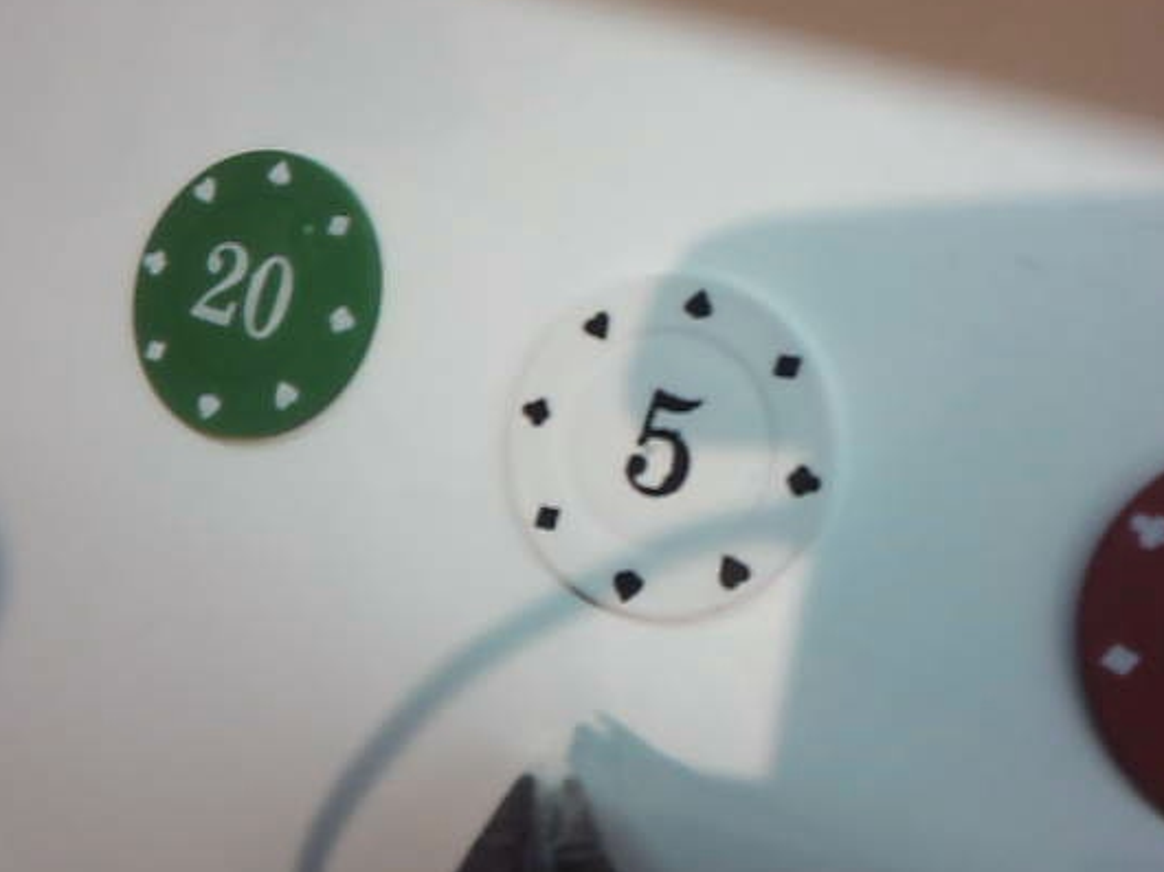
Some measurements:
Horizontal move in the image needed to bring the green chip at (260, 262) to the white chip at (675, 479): right.
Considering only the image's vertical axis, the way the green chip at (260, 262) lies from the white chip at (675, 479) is up.
